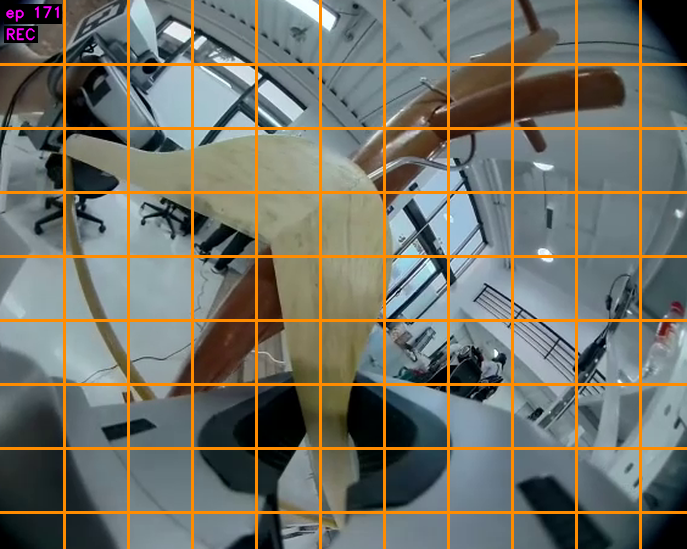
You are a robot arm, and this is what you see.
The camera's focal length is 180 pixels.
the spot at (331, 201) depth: 0.07 metres
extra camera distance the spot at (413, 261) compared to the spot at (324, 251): 4.49 metres
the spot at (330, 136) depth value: 2.56 metres
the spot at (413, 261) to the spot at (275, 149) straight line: 4.85 metres
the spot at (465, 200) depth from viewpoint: 4.21 metres
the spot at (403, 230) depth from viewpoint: 4.02 metres
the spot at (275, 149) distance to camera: 0.06 metres
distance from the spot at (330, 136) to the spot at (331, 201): 3.32 metres
